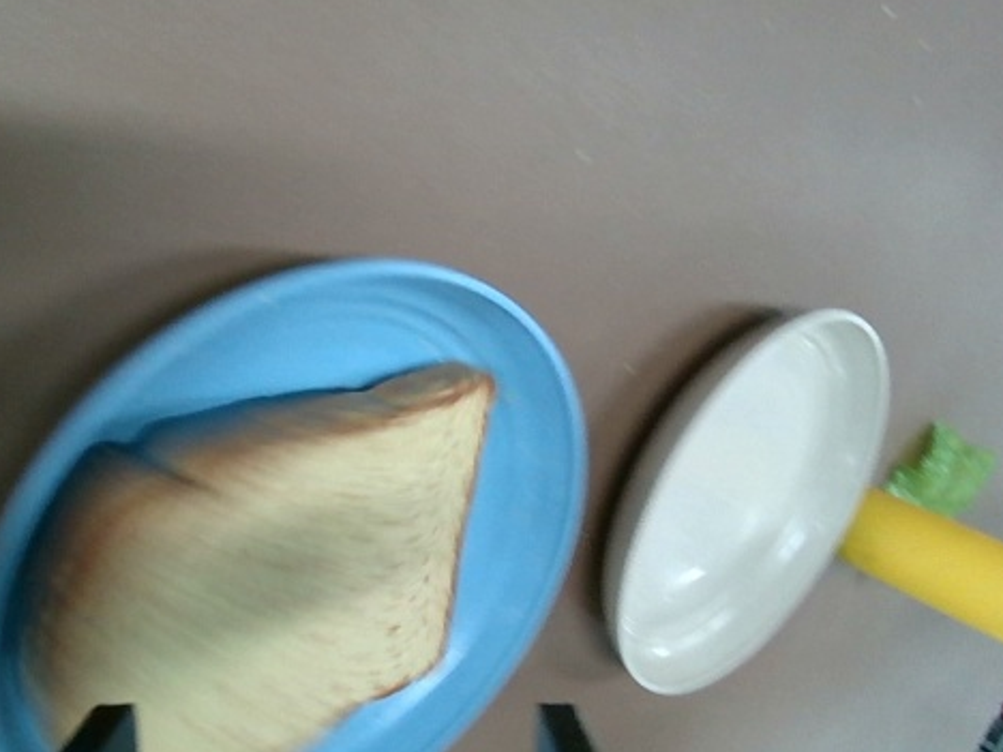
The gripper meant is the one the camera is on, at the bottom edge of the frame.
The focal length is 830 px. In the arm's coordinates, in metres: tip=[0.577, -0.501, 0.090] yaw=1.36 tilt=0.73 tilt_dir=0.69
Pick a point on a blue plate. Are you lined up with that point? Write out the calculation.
Blue plate: pixel (337, 324)
Where the gripper would land if it went straight down: (205, 569)
Gap right in the picture ≈ 0.055 m
Gap up in the picture ≈ 0.044 m
Picture right, in the arm's axes = (cos(yaw), sin(yaw)) = (cos(1.36), sin(1.36)) = (0.209, 0.978)
Picture up, in the arm's axes = (-sin(yaw), cos(yaw)) = (-0.978, 0.209)
Move = gap right × picture right + gap up × picture up = 0.055 × (0.209, 0.978) + 0.044 × (-0.978, 0.209) = (-0.032, 0.063) m
Goal = tip + move = (0.577, -0.501) + (-0.032, 0.063) = (0.545, -0.438) m
Distance to move = √((-0.032)² + 0.063²) = 0.071 m
Lined up (within 0.02 m)? 0.071 ≥ 0.02, so no
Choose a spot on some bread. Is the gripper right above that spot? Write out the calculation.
Bread: pixel (247, 588)
Where the gripper would land if it went straight down: (205, 569)
Gap right in the picture ≈ 0.009 m
Gap up in the picture ≈ -0.010 m
Picture right, in the arm's axes = (cos(yaw), sin(yaw)) = (cos(1.36), sin(1.36)) = (0.209, 0.978)
Picture up, in the arm's axes = (-sin(yaw), cos(yaw)) = (-0.978, 0.209)
Move = gap right × picture right + gap up × picture up = 0.009 × (0.209, 0.978) + (-0.010) × (-0.978, 0.209) = (0.012, 0.007) m
Goal = tip + move = (0.577, -0.501) + (0.012, 0.007) = (0.589, -0.494) m
Distance to move = √(0.012² + 0.007²) = 0.014 m
Lined up (within 0.02 m)? 0.014 < 0.02, so yes
